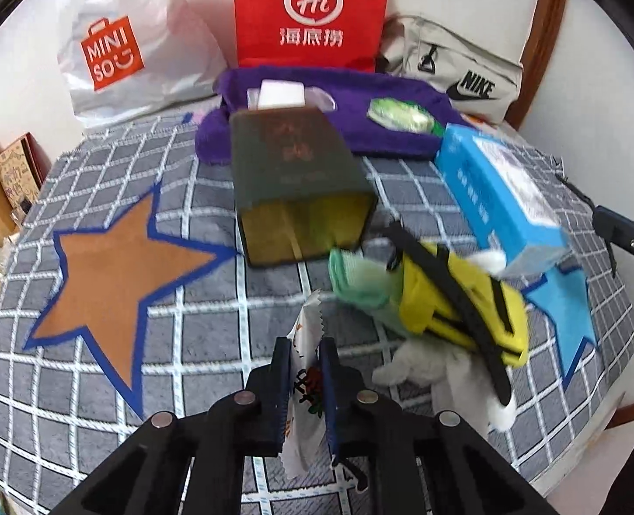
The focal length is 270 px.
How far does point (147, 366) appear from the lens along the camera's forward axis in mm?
130

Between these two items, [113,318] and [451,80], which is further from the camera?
[451,80]

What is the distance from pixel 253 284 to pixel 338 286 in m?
0.055

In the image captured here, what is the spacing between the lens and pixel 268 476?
0.105 meters

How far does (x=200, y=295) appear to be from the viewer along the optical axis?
0.530 ft

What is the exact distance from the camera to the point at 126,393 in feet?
0.387

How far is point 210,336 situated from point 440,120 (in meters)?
0.410

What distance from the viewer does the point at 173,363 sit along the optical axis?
13.4cm

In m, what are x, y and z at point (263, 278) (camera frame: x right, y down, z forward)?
(-0.035, 0.014, 0.174)

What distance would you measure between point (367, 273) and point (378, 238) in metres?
0.038

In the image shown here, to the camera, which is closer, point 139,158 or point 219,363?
point 219,363

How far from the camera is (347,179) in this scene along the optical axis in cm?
14.7

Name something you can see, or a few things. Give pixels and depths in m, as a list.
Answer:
- black strap (447,280): 0.128 m
- orange star (106,288): 0.153 m
- dark box (294,179): 0.142 m
- checked bedspread (202,306): 0.158 m
- blue tissue pack (500,192): 0.184 m

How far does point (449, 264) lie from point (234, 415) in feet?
0.521

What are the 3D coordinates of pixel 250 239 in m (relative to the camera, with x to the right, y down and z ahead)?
(-0.038, -0.011, 0.152)

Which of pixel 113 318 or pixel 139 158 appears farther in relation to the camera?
pixel 139 158

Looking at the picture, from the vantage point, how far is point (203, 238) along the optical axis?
18.3cm

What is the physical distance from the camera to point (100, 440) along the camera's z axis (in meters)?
0.094
